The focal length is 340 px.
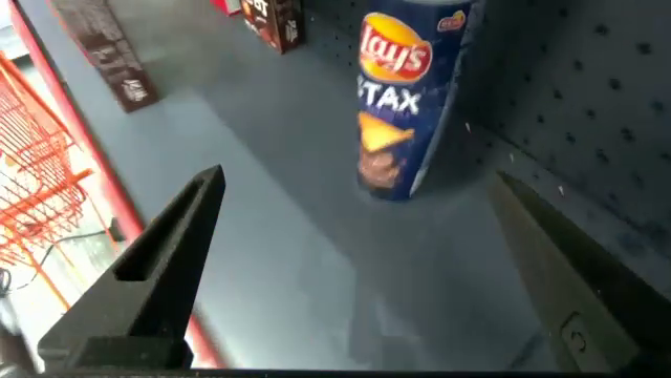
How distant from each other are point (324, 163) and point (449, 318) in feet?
0.635

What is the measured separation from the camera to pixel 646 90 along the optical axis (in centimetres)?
21.3

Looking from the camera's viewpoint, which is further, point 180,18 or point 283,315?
point 180,18

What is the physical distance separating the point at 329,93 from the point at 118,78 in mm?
234

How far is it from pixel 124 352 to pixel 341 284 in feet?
0.837

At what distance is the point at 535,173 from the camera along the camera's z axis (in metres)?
0.320

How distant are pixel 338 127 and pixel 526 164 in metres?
0.198

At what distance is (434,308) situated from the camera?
0.963ft

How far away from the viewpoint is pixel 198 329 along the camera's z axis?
0.282 metres

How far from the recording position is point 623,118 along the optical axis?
0.232 meters

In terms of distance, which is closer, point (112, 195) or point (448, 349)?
point (448, 349)

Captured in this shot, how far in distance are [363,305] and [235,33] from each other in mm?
403

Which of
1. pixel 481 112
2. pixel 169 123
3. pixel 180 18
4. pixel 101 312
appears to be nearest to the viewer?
pixel 101 312

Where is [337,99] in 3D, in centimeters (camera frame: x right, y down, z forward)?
(0.4, -10.9, 41.6)

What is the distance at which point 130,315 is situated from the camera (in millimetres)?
67

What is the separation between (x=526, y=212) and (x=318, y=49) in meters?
0.415

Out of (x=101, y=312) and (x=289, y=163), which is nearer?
(x=101, y=312)

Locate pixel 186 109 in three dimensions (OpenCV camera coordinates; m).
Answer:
(-0.177, -0.094, 0.407)

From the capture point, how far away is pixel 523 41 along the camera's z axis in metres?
0.249

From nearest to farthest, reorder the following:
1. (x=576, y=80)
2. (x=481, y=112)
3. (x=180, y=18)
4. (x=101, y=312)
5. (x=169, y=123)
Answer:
(x=101, y=312)
(x=576, y=80)
(x=481, y=112)
(x=169, y=123)
(x=180, y=18)

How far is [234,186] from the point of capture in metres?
0.354

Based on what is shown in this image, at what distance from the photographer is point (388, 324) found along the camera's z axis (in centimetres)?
28.6

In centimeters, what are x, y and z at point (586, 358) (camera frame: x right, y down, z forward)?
(5.5, 3.7, 7.4)
